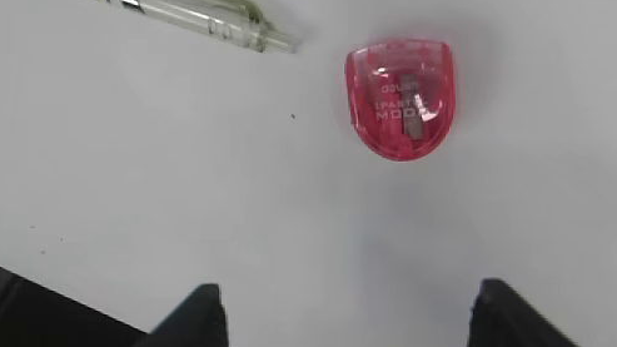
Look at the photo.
how far away is the red pencil sharpener from the camera in this shot
Use millimetres. Number only.

208

For my lab report, what is the width of the red pencil sharpener? Use millimetres. Number only.

36

